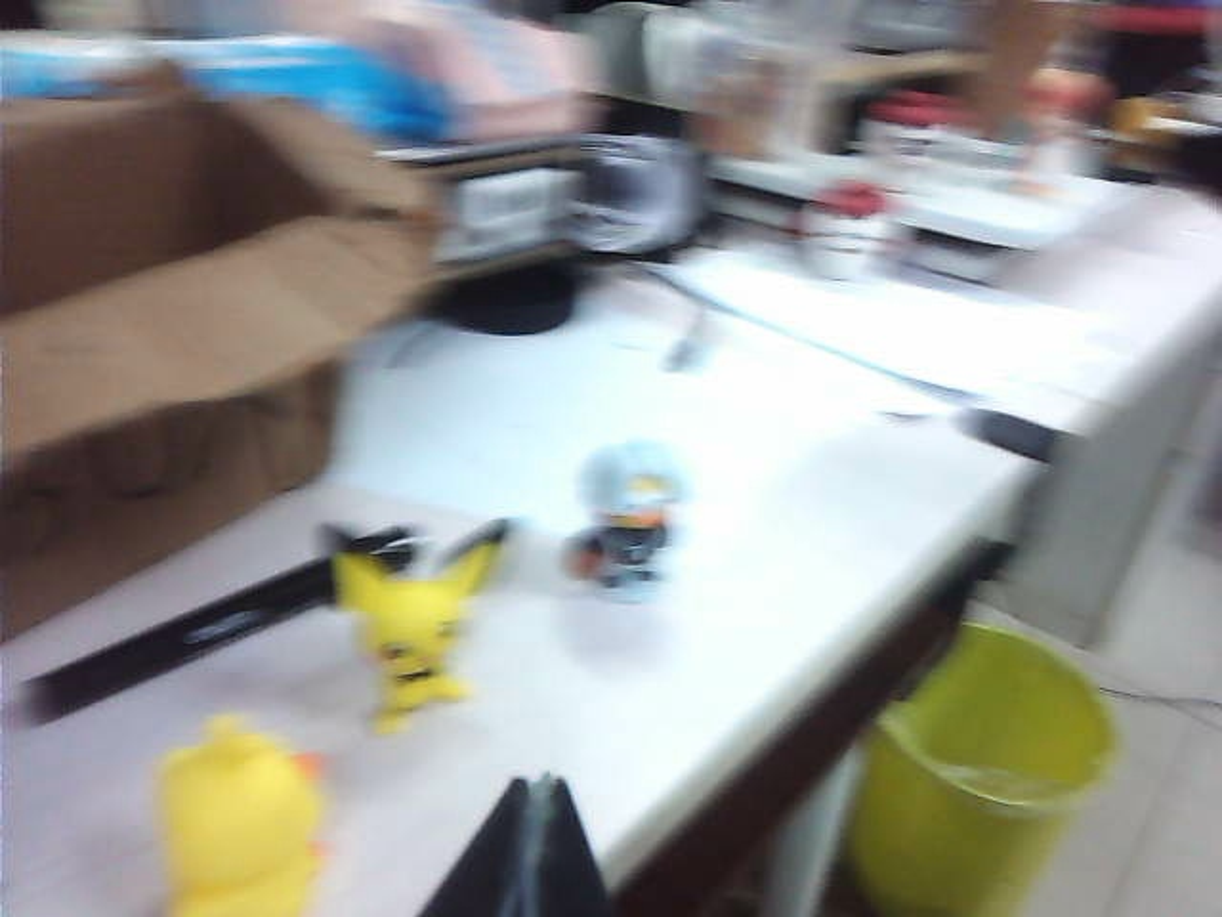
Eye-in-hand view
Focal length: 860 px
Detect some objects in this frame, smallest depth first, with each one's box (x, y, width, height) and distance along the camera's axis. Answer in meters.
1. yellow pikachu figurine: [160, 716, 163, 201]; 0.213 m
2. yellow pikachu figurine: [334, 520, 176, 214]; 0.273 m
3. brown cardboard box: [0, 80, 435, 556]; 0.288 m
4. black marker pen: [31, 527, 383, 193]; 0.307 m
5. blue-haired figurine: [571, 441, 114, 161]; 0.322 m
6. blue plastic bag: [0, 36, 451, 105]; 0.486 m
7. white jar with red lid: [798, 181, 97, 100]; 0.686 m
8. white jar with red lid: [861, 90, 101, 101]; 0.718 m
9. yellow trash bin: [848, 625, 267, 292]; 1.026 m

